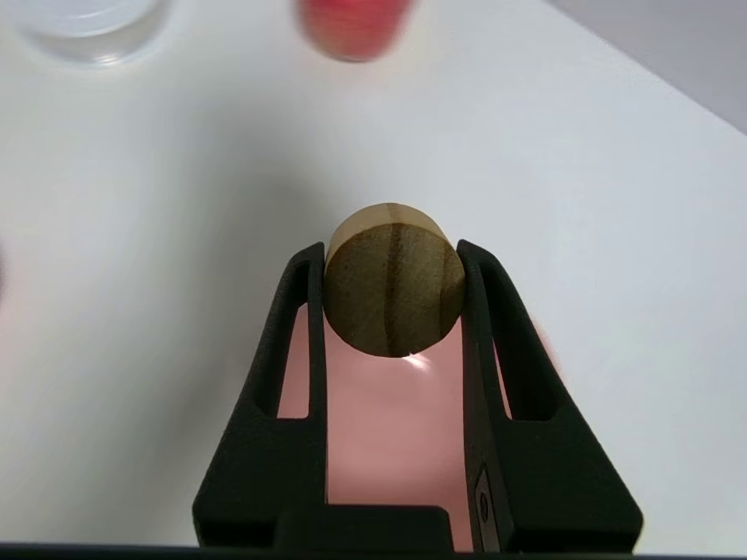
The camera is separated from the wooden block by 10.7 cm.
To fit around the wooden block, the fingers should spread 3.0 cm.
